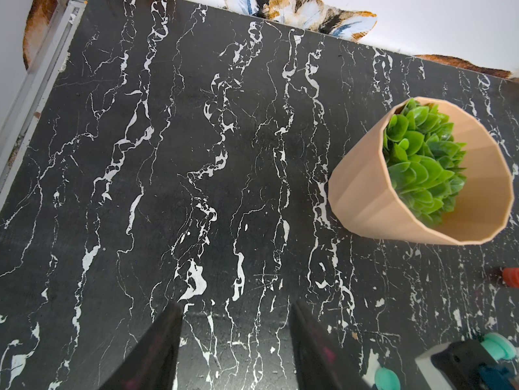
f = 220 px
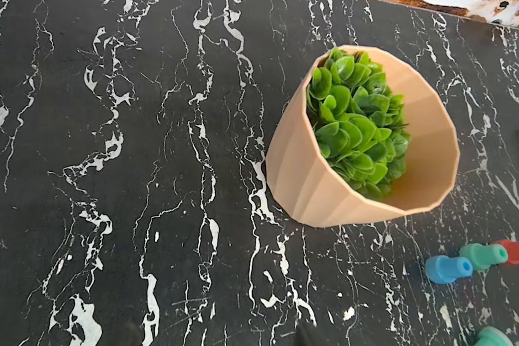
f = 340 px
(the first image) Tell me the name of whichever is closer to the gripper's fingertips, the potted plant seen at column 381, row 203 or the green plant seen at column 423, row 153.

The potted plant

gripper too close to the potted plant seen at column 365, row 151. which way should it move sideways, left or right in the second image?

Left

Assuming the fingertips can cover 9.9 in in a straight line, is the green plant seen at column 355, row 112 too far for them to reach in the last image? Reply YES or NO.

NO

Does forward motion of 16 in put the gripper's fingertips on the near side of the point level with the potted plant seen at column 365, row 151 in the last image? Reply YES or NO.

NO

